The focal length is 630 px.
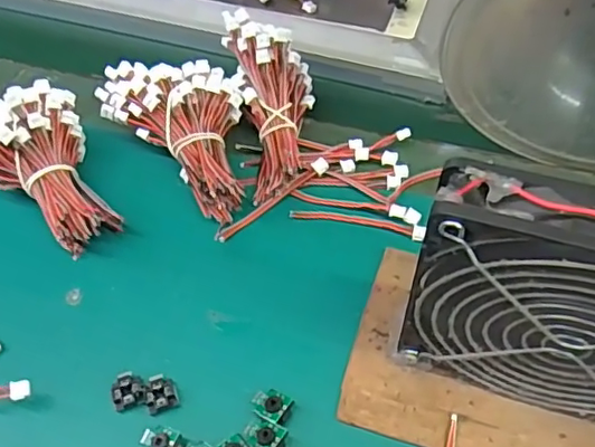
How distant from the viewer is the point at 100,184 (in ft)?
1.224

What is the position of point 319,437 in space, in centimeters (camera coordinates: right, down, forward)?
(1.0, 9.6, 28.0)

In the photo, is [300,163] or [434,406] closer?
[434,406]

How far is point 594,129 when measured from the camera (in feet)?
1.161

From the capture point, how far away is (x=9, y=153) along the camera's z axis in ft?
1.125

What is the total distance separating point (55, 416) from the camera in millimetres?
295

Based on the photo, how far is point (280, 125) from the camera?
1.190ft

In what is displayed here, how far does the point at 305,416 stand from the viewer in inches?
11.28

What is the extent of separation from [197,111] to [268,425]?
18.2cm

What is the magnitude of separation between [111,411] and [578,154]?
0.289m

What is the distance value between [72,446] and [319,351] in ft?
0.405

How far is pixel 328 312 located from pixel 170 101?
152 millimetres

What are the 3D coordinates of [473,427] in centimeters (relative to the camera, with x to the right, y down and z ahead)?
(7.9, 9.2, 28.2)

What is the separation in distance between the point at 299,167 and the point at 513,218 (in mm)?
176

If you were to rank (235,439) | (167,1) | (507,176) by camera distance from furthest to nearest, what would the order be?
(167,1) > (235,439) > (507,176)

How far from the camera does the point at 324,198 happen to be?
1.200 ft

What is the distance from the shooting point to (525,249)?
0.668ft

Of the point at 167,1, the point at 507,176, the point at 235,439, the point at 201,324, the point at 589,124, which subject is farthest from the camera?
the point at 167,1

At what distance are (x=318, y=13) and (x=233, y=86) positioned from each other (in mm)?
150

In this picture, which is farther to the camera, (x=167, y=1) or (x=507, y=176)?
(x=167, y=1)

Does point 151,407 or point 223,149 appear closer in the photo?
point 151,407

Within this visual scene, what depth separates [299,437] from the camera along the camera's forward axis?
27.9 cm

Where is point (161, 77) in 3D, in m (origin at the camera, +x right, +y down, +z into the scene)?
(-0.080, -0.086, 0.369)
